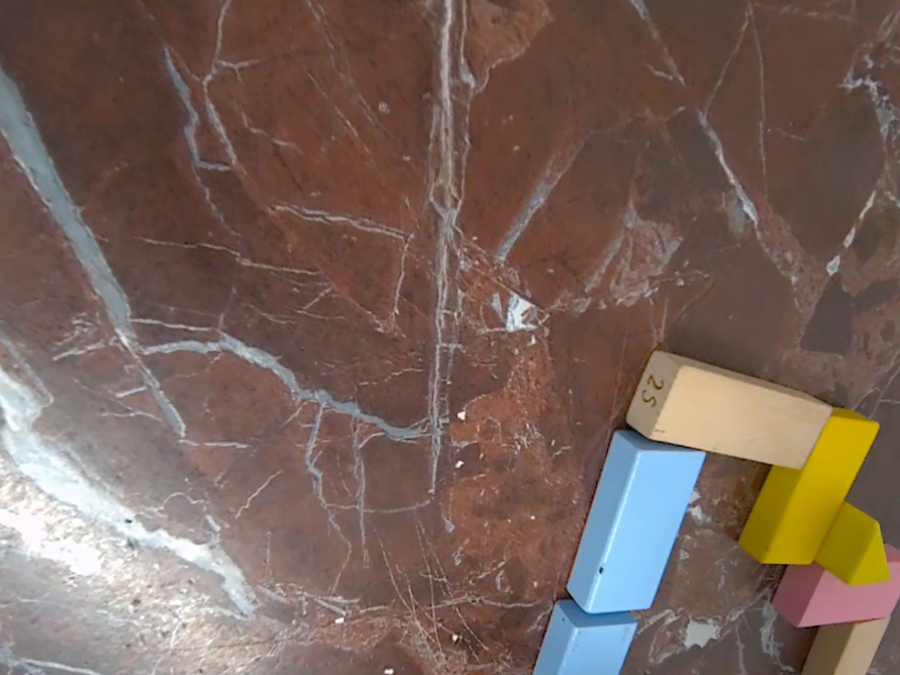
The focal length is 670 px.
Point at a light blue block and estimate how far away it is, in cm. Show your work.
Position in the image: (650, 474)
Opposite edges: (606, 612), (660, 443)
Span in the image = √((660 - 606)² + (612 - 443)²) = 177 px
Physical span ≈ 6.1 cm
Depth = focal length · physical span / span in the image = 670 · 6.1 / 177 = 23.1 cm
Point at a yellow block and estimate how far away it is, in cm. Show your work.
Position in the image: (801, 494)
Opposite edges: (769, 563), (844, 409)
Span in the image = √((844 - 769)² + (563 - 409)²) = 171 px
Physical span ≈ 6.2 cm
Depth = focal length · physical span / span in the image = 670 · 6.2 / 171 = 24.3 cm
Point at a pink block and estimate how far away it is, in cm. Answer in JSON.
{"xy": [815, 598], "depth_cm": 28.0}
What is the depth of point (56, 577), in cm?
17.8
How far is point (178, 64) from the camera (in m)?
0.143
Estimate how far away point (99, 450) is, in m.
0.169
